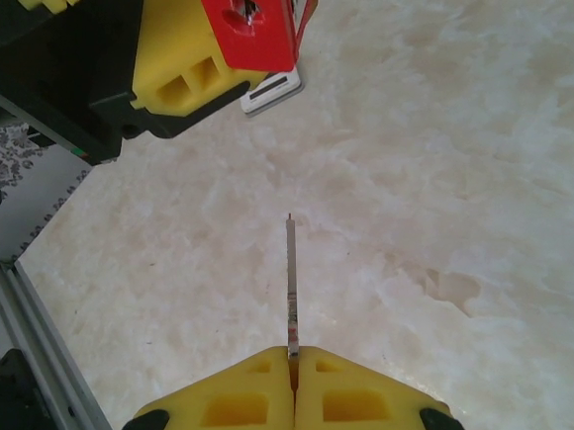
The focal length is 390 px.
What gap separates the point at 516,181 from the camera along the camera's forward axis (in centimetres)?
30.1

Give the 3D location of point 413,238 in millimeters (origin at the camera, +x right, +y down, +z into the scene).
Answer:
(103, 19, 317)

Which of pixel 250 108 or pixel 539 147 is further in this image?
pixel 250 108

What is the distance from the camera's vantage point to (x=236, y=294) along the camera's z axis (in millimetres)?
367

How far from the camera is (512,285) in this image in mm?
269

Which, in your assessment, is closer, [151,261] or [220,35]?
[220,35]

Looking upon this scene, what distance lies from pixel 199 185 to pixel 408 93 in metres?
0.251

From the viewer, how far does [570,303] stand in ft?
0.818

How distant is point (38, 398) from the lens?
411mm

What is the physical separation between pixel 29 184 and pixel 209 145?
331 millimetres

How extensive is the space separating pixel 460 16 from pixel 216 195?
0.321m

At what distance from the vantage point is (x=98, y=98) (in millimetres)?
122

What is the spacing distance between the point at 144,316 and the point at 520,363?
33.8 cm

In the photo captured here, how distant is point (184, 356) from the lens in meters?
0.361

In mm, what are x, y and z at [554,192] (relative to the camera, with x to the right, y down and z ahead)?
(198, -17, 285)

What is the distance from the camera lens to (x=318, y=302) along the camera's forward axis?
0.327 meters

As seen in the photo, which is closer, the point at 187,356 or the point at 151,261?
the point at 187,356

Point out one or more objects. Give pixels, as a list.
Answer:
- thin metal key (291, 276)
